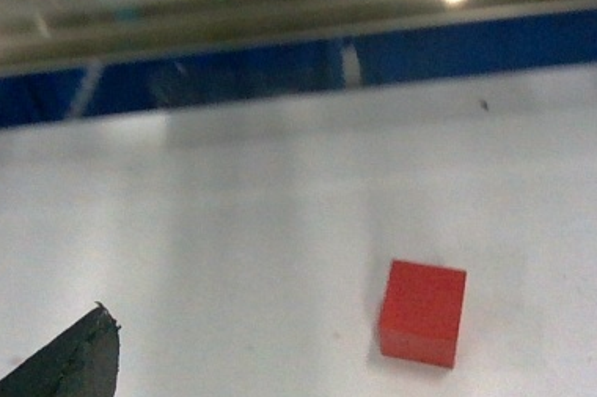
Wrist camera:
Please report the distance between the fingertips and the block. I need it in centimeters. Format: JSON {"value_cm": 18.6}
